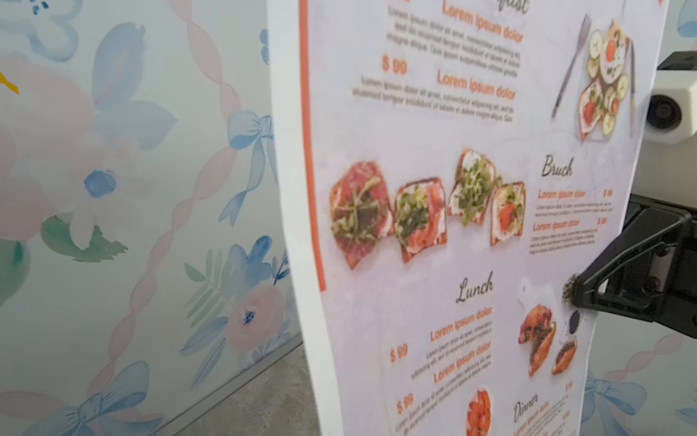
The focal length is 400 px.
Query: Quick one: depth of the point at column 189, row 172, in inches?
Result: Somewhere near 21.8 inches.
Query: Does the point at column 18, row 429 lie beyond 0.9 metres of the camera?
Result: No
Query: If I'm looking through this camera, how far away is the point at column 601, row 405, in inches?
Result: Around 26.8 inches.
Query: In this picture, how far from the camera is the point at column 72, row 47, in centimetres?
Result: Maybe 41.8 centimetres.
